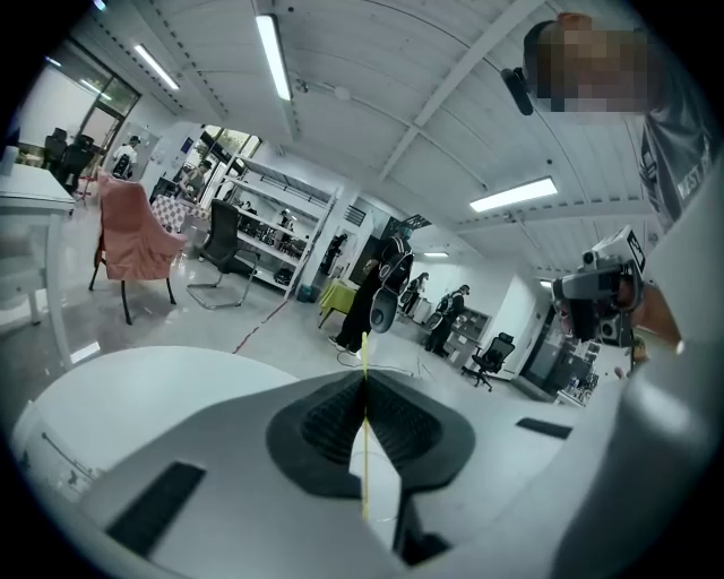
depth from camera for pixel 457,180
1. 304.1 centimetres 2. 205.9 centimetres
2
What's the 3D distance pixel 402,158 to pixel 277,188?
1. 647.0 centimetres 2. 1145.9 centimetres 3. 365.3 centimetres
1
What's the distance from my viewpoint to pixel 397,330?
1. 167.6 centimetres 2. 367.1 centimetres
2
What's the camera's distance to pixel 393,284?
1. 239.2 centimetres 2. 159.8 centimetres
2
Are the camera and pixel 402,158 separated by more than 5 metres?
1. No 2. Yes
1
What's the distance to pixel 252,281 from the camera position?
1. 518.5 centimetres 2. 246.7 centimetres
2
